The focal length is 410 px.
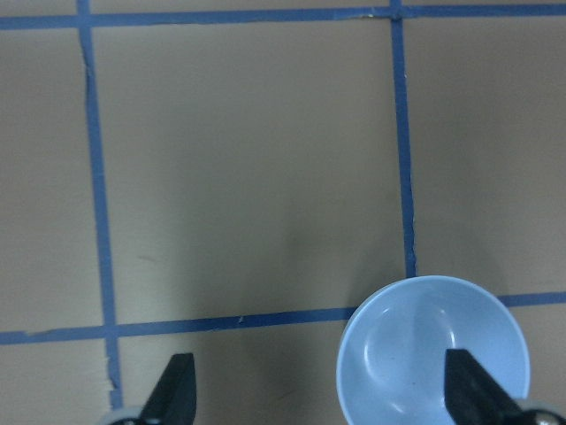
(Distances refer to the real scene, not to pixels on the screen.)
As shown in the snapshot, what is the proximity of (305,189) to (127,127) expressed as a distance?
0.147 metres

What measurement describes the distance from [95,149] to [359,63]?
0.219 metres

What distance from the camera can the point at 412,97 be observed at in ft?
1.095

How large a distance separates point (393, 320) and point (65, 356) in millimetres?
258

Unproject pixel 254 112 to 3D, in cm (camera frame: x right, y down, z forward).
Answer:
(-2.5, -8.0, 32.5)

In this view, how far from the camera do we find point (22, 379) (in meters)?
0.316

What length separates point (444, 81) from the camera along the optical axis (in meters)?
0.335

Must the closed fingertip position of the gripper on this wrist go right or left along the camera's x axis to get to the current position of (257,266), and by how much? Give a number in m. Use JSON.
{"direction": "left", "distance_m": 0.034}

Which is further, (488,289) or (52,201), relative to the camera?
(488,289)

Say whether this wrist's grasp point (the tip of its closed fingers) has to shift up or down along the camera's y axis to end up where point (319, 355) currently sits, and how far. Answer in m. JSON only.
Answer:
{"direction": "down", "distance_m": 0.057}

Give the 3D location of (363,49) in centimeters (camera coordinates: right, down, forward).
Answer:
(6.3, -13.3, 33.0)

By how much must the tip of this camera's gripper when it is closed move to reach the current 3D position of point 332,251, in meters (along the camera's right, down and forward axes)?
(0.025, -0.028, 0.171)

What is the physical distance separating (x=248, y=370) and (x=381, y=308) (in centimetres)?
11.7

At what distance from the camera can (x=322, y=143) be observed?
0.329m

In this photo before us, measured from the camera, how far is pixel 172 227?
0.322 meters

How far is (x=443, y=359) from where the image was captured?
1.088 ft

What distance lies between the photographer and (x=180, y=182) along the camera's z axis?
322 millimetres

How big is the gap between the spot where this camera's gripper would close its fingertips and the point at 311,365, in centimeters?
18.4

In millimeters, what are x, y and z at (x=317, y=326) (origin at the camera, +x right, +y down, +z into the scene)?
(26, 91, 332)

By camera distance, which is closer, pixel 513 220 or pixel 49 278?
pixel 49 278

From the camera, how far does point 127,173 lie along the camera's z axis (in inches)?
12.58

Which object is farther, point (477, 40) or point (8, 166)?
point (477, 40)

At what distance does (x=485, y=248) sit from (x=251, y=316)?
20.0cm

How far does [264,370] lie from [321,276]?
0.088 meters

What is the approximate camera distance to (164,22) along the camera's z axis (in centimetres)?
31.9
